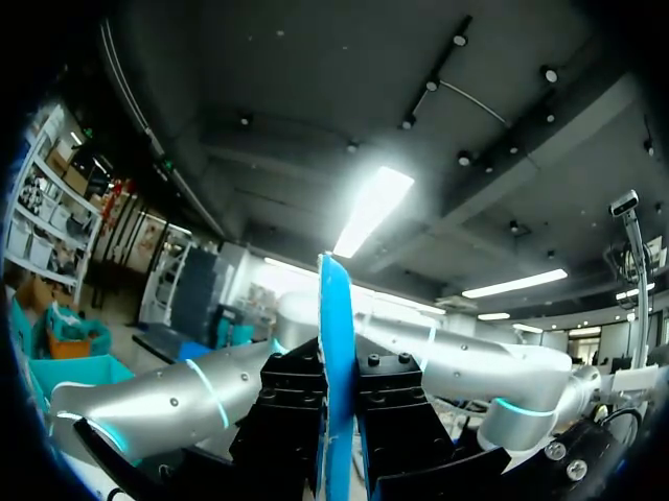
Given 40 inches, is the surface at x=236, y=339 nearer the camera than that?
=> No
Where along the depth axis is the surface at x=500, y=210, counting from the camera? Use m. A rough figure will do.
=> 2.30 meters
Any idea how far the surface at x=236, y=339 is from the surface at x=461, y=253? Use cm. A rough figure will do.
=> 329 centimeters
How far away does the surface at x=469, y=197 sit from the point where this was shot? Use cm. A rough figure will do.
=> 193 centimeters
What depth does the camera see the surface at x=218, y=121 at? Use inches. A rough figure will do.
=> 83 inches
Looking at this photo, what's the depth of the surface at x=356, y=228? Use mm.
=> 2475 millimeters
